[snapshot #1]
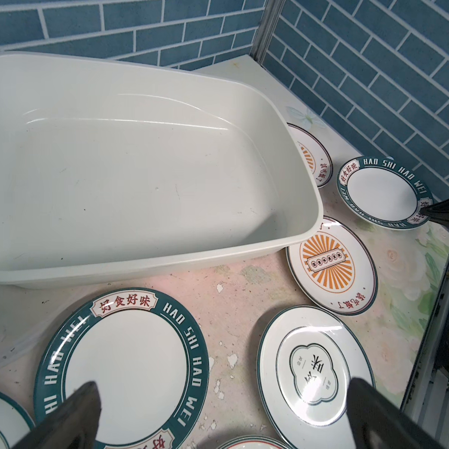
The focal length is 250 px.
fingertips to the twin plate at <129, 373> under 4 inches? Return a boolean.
False
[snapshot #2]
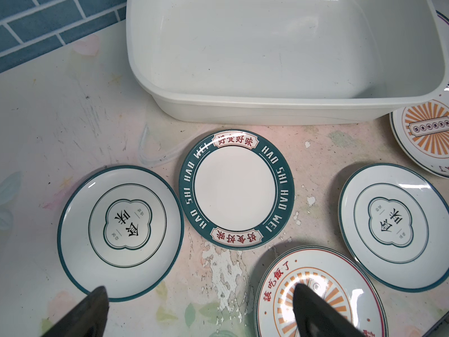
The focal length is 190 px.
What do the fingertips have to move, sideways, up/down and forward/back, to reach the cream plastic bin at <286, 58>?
I'd say 6.9 inches right, 5.0 inches up and 14.4 inches forward.
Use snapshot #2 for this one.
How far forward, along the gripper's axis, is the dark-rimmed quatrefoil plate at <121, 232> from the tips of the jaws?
About 6.5 inches along the axis.
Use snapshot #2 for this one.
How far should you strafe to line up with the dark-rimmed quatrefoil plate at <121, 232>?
Should be 4.5 inches left.
